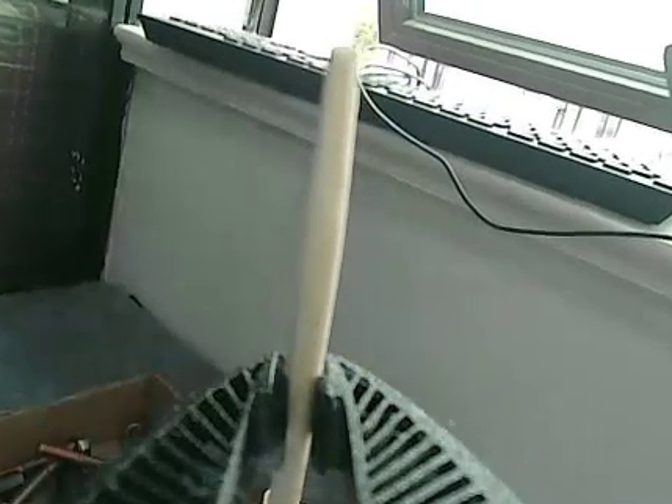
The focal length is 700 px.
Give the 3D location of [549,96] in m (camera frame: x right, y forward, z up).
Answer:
(0.238, 0.787, 0.175)

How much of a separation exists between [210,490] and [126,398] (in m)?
0.452

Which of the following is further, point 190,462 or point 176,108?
point 176,108

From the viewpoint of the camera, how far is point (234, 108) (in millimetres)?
598

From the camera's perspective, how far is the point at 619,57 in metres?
0.754

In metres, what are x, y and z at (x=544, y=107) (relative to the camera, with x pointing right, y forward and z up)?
(0.239, 0.805, 0.166)

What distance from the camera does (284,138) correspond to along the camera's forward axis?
0.565m

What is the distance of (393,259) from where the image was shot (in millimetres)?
513

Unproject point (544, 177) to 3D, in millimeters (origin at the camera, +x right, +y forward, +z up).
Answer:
(120, 406, 43)

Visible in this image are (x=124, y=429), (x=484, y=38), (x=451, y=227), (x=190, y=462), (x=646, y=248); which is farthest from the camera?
(x=484, y=38)

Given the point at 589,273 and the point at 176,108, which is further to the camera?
the point at 176,108

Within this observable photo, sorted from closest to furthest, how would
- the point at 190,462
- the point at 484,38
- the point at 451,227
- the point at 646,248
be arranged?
the point at 190,462 < the point at 646,248 < the point at 451,227 < the point at 484,38

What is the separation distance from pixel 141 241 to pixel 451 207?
1.186 ft

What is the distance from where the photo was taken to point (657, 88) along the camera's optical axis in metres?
0.711

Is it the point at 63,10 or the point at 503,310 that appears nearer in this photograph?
the point at 503,310

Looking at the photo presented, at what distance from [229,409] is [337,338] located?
17.66 inches

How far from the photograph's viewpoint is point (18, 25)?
61.7cm

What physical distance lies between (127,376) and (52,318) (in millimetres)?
111

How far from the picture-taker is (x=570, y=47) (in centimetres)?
78.8

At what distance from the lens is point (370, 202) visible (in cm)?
51.9

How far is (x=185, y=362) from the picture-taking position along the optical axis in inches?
25.45

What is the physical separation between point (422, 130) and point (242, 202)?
0.709 ft

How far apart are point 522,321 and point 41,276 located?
1.652 feet
